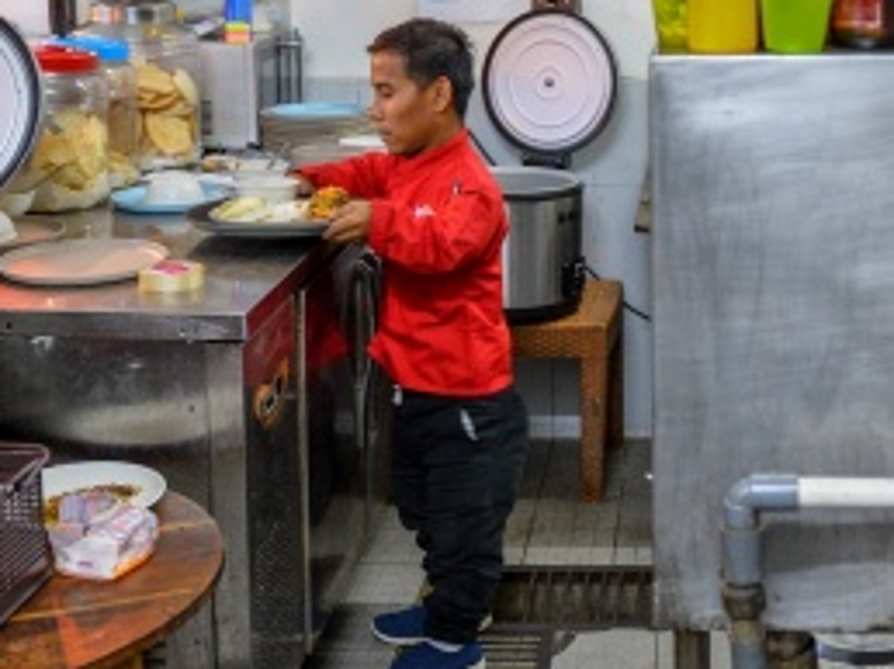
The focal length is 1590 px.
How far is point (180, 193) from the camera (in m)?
3.68
